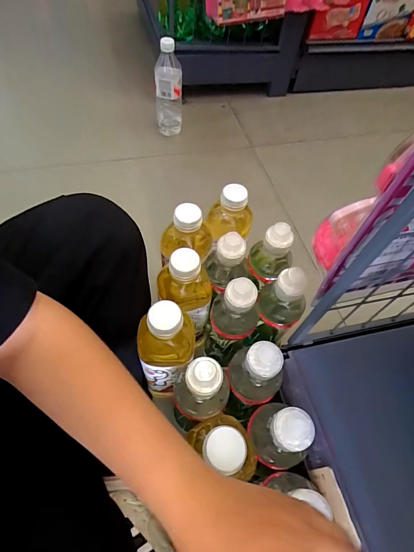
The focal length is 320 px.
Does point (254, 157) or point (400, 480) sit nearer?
point (400, 480)

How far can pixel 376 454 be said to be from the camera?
1.581ft

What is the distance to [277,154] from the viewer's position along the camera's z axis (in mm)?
908

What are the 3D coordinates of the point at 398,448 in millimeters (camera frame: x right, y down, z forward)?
(281, 254, 474)

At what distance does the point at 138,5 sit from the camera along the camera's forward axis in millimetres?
1096

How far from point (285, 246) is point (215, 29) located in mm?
766

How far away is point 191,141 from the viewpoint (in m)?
0.870

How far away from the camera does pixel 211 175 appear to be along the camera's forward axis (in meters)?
0.811

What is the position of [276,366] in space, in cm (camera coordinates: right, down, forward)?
(7.7, 10.0, 35.5)

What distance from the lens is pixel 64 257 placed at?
0.389 meters

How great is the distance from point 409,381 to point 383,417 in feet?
0.222

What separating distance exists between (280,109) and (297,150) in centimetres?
16.2

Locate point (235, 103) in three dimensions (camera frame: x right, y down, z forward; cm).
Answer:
(9.3, -56.1, 105.2)

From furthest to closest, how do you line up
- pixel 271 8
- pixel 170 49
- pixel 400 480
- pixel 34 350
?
pixel 271 8 → pixel 170 49 → pixel 400 480 → pixel 34 350

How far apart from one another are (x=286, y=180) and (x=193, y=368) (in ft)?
2.330

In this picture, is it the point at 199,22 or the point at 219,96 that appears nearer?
the point at 199,22

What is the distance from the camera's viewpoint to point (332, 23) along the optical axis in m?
0.946

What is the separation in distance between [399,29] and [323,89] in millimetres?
268

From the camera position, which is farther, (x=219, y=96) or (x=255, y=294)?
(x=219, y=96)

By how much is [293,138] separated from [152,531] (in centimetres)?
94.2

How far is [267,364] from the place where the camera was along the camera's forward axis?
1.136ft

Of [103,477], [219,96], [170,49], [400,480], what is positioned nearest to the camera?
[103,477]

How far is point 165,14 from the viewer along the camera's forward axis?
806mm
